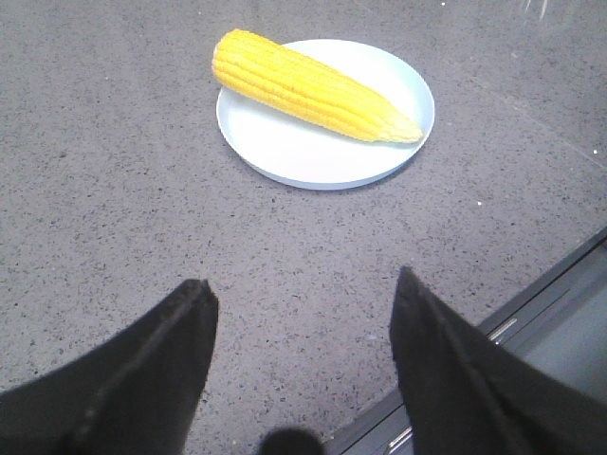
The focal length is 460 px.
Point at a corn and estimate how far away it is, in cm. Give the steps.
Pixel: (270, 73)
Endpoints: (215, 49), (420, 138)
Apparent size = sqrt((420 - 215)^2 + (138 - 49)^2) = 223 px
Actual size ≈ 17.8 cm
Depth = focal length * actual size / apparent size = 460 * 17.8 / 223 = 36.7 cm
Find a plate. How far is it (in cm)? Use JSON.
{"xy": [296, 152], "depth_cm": 37.9}
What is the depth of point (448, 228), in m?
0.334
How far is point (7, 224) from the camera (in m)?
0.347
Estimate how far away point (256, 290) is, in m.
0.307
